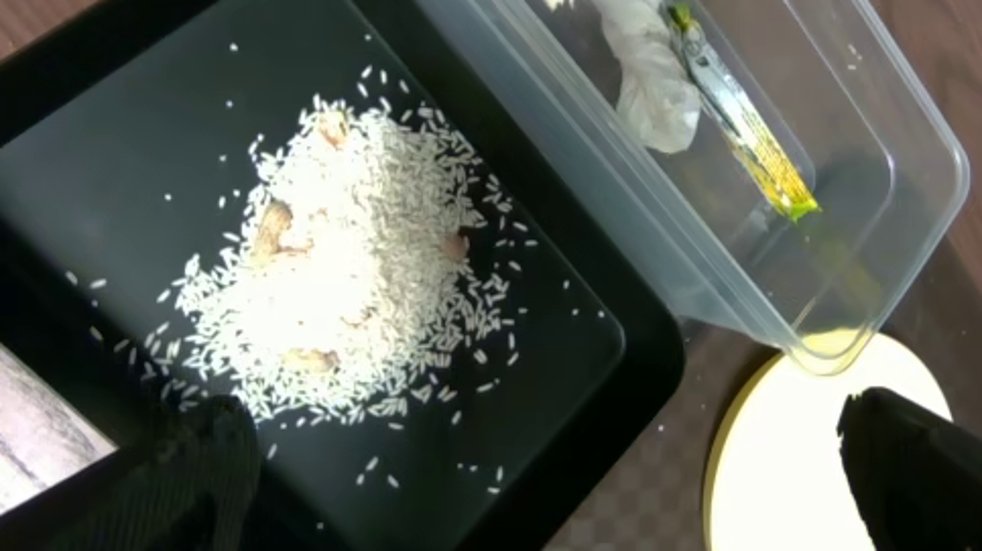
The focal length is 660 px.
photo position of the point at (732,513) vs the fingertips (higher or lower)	lower
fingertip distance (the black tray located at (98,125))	24.5 centimeters
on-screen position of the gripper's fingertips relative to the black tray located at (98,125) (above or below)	below
